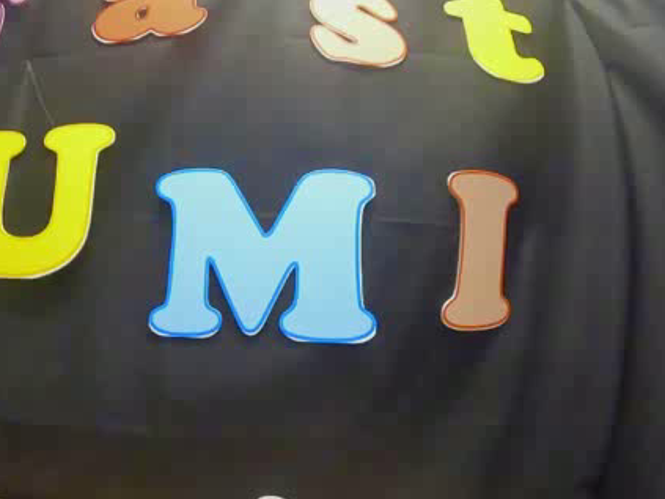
Work out how far the spot at pixel (610, 443) is from the spot at pixel (121, 167). Give it in cm. Just the number.
107.1
Report the point-to-point distance between the spot at pixel (434, 54) and the spot at pixel (562, 377). Give it in cm. Just the number.
69.6
what depth is the spot at pixel (121, 167) at
Give it in cm. Just the number.
78.6
What is the distance between the spot at pixel (418, 397) and the spot at pixel (181, 150), measured point to point? Give it in cm. Just the number.
59.9
